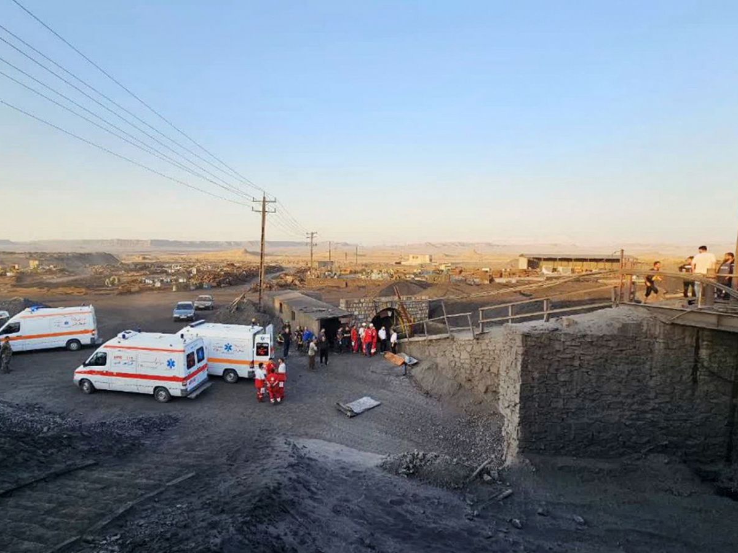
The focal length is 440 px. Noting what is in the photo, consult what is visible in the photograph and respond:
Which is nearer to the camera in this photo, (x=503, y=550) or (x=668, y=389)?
(x=503, y=550)

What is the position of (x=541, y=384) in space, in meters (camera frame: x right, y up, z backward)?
(4.59, -2.93, -12.19)

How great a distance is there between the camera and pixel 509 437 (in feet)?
42.1

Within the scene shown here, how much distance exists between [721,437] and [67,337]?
26171mm

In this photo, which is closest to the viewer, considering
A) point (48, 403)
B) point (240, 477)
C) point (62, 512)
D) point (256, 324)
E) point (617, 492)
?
point (62, 512)

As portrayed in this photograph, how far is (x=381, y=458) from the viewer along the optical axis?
1219cm

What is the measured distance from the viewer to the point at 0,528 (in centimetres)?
677

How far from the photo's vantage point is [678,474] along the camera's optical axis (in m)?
11.8

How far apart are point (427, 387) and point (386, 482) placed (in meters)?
8.36

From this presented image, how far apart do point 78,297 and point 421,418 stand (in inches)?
1689

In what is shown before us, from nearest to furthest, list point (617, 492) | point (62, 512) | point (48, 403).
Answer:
point (62, 512) < point (617, 492) < point (48, 403)

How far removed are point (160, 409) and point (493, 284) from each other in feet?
108

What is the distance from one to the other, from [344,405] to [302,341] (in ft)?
24.1

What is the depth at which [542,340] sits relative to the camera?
479 inches

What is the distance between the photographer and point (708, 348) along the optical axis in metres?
11.8

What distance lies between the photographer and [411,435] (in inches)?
566

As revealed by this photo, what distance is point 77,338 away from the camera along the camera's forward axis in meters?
21.6

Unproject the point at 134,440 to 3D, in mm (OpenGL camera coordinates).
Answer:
(-6398, -4489, -11546)

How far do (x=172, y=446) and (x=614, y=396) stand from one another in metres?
11.8

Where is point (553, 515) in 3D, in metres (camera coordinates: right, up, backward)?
(4.21, -5.51, -10.47)

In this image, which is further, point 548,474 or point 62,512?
point 548,474

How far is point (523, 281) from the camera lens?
41633 millimetres

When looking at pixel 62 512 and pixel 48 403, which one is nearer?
pixel 62 512
